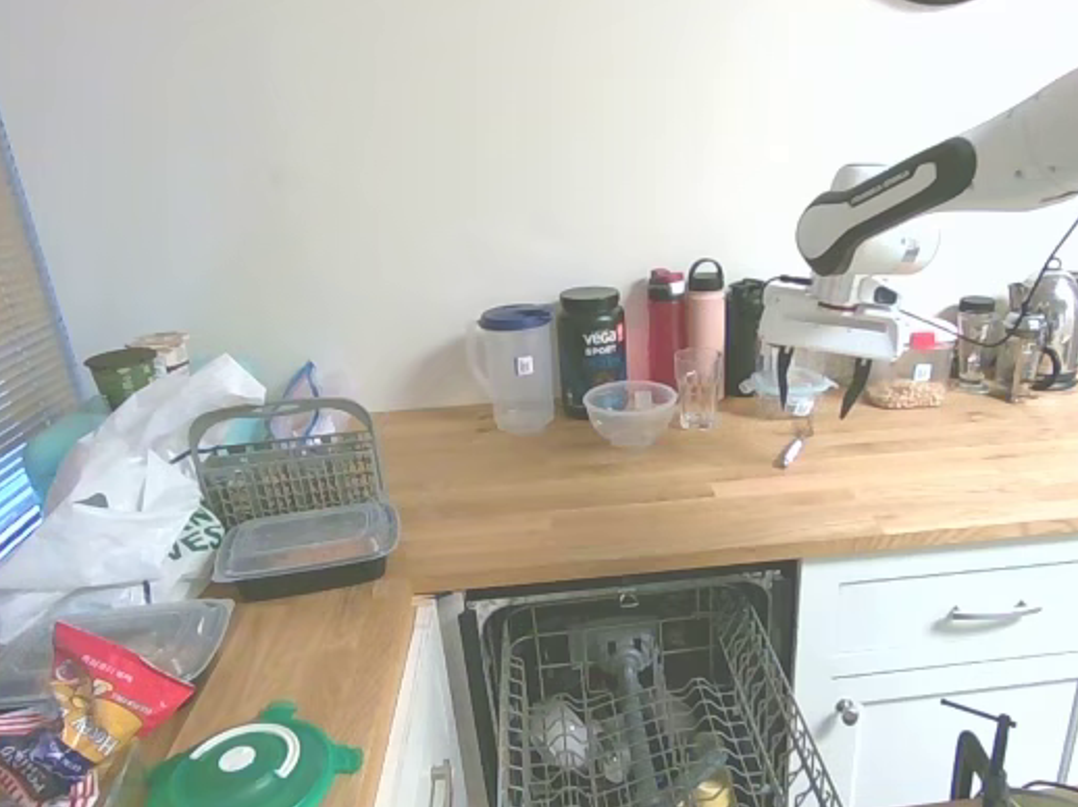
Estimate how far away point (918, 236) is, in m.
0.99
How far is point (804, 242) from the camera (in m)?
1.00
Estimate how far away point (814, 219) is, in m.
0.98
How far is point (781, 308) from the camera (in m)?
1.16
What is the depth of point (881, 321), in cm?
113.7
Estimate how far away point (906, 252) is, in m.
1.00
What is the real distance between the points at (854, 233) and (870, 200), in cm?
4.1
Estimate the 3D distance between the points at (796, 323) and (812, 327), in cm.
2.4
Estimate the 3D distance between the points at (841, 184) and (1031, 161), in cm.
30.9
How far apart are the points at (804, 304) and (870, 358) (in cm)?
12.3
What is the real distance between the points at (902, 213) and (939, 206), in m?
0.04
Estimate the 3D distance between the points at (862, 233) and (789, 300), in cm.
22.2
